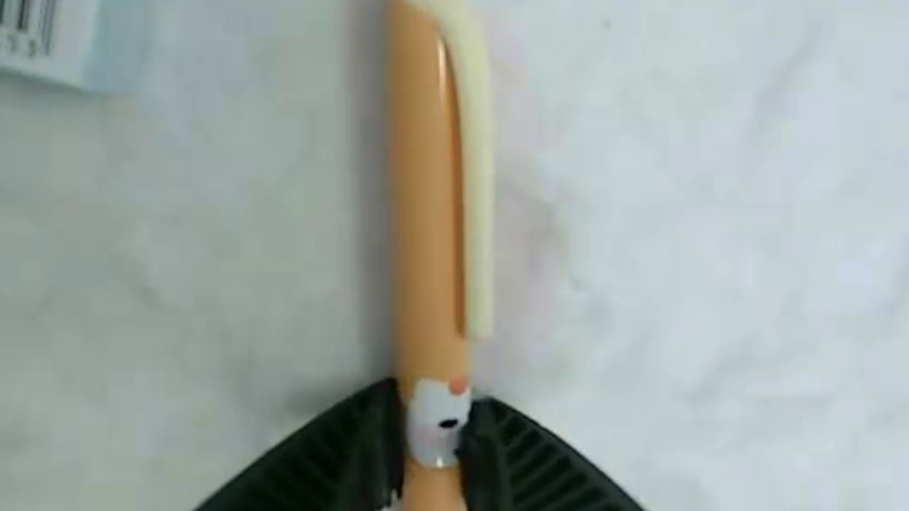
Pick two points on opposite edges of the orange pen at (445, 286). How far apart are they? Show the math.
Real span ≈ 1.5 cm
Opposite edges: (395, 288), (491, 285)
Span in pixels = √((491 - 395)² + (288 - 285)²) = 96 px
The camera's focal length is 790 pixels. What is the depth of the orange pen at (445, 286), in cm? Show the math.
Depth = focal length × real span / span in pixels = 790 × 1.5 / 96 = 12.3 cm
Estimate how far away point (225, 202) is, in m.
0.124
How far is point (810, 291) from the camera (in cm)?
13.1
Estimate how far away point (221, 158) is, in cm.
12.2
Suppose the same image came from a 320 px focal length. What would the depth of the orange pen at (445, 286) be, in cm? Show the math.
Depth = focal length × real span / span in pixels = 320 × 1.5 / 96 = 5.0 cm
